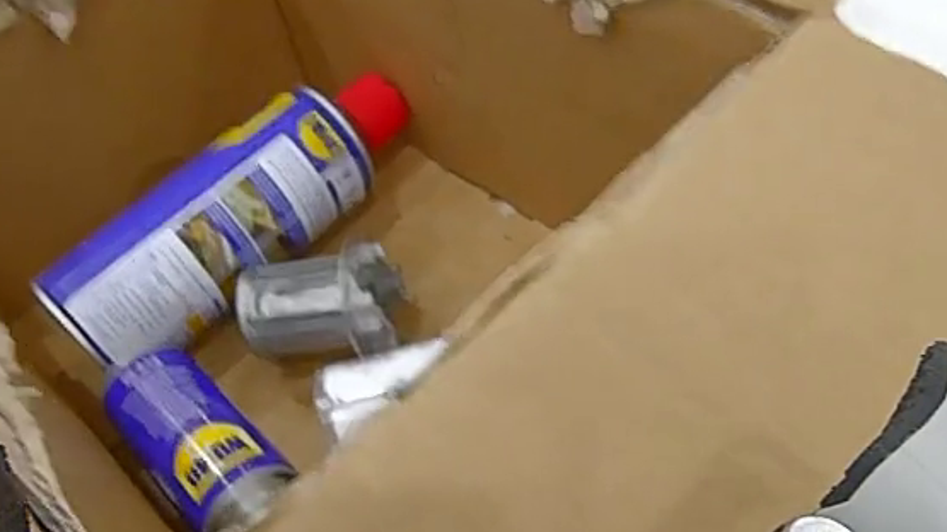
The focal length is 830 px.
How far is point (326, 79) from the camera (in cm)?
46.5
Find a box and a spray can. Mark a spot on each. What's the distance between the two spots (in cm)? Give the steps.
Box: pixel (690, 227), depth ≈ 19.3 cm
Spray can: pixel (280, 178), depth ≈ 38.5 cm
Difference across the image ≈ 13.9 cm
Depth difference = 38.5 - 19.3 = 19.2 cm
Distance = √(difference across the image² + depth difference²) = √(13.9² + 19.2²) = 23.7 cm
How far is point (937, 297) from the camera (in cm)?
17.0
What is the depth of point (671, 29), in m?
0.253
